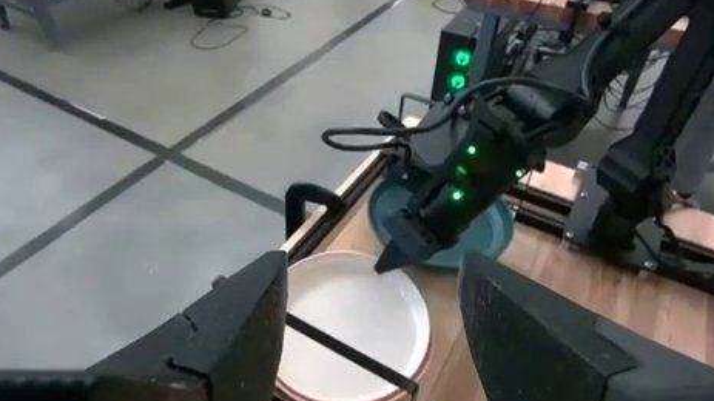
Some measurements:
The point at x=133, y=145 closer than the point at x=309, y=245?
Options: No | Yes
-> No
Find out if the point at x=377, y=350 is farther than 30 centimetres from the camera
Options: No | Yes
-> Yes
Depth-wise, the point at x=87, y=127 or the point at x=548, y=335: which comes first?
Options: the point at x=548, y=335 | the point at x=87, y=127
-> the point at x=548, y=335
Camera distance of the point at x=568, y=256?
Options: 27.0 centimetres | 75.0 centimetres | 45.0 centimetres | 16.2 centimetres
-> 75.0 centimetres
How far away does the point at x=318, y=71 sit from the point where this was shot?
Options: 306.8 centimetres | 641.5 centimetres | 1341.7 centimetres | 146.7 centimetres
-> 306.8 centimetres
